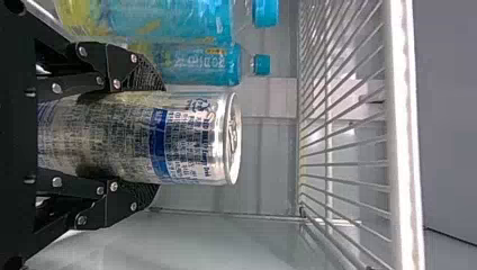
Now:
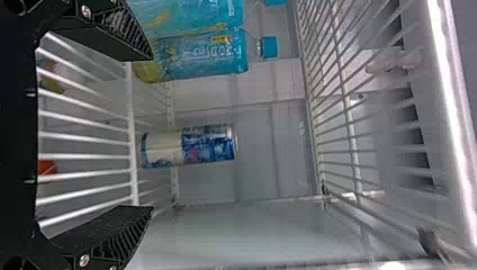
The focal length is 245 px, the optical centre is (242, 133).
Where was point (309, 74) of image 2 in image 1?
[303, 95]
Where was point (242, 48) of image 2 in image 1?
[234, 63]
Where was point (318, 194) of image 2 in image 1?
[296, 215]
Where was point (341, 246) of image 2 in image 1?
out of view
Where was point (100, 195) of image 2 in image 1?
hidden
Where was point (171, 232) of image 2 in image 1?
[137, 234]
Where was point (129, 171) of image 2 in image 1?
hidden
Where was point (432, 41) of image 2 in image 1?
[394, 86]
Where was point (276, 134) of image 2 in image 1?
[262, 150]
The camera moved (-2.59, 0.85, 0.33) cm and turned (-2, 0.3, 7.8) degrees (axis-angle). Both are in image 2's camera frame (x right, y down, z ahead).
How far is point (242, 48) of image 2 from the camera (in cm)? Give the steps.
In image 1: (234, 63)
Lens distortion: small
Without the rotation = (234, 63) rotated by (2, -0.3, -7.8) degrees = (223, 56)
Disparity in x = 223 - 242 = -19 px
Pixels from centre = 223 - 242 = -19 px
Depth = (focal length · move right - pixels from centre · move ahead) / disparity = (245 · (-2.59) - (-19) · 0.33) / (-19) = (-634.55 - (-6.27)) / (-19) = -628.28 / (-19) = 33.1 cm
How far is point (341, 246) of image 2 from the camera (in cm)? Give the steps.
In image 1: out of view, so can't triangulate
Depth ≈ 20.2 cm
